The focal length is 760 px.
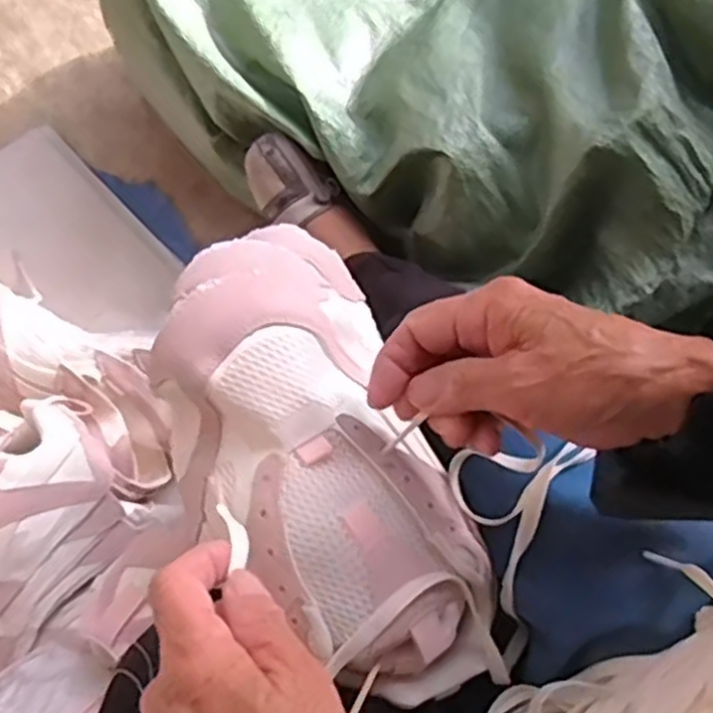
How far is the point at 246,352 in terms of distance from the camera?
1.142 feet

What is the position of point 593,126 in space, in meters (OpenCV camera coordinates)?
(0.214, -0.204, 0.690)

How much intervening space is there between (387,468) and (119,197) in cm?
67.9

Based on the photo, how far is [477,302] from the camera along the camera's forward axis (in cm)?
31.4

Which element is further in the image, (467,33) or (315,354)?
(467,33)

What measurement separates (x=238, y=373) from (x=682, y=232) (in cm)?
53.7

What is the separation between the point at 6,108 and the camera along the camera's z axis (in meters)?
0.98

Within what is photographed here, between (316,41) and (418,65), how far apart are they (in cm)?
11.1

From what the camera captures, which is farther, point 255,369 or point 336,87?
point 336,87

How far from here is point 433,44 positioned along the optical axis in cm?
76.8

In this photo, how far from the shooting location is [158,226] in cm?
90.2

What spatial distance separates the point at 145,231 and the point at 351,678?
2.169 ft

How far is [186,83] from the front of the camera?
0.78 metres

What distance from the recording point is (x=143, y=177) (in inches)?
37.42

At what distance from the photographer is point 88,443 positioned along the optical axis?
24.22 inches

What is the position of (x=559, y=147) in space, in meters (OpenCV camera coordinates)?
(0.190, -0.191, 0.714)

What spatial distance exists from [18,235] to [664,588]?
2.680ft

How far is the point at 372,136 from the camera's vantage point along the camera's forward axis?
771mm

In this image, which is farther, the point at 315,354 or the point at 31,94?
the point at 31,94

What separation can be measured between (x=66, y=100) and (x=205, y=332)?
770 millimetres

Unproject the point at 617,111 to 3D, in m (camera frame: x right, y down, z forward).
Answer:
(0.234, -0.216, 0.687)

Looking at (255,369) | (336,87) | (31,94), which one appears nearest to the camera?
(255,369)

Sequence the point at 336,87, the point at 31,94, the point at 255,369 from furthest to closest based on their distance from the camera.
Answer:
the point at 31,94, the point at 336,87, the point at 255,369
